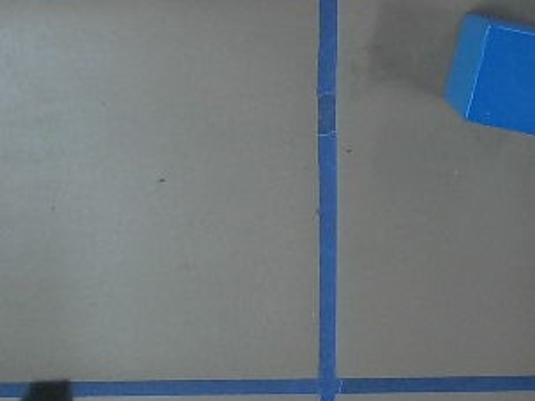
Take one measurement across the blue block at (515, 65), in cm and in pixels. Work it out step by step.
Actual size ≈ 4.9 cm
Edge pixels: (501, 126), (525, 27)
Size in pixels = √((525 − 501)² + (126 − 27)²) = 102 px
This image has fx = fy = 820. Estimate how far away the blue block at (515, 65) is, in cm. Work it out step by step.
Depth = focal length × actual size ÷ size in pixels = 820 × 4.9 ÷ 102 = 39.4 cm
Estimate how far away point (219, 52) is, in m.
0.445
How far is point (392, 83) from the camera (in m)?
0.447
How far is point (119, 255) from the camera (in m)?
0.470
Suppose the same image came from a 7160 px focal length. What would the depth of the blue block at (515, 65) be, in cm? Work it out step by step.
Depth = focal length × actual size ÷ size in pixels = 7160 × 4.9 ÷ 102 = 344.0 cm
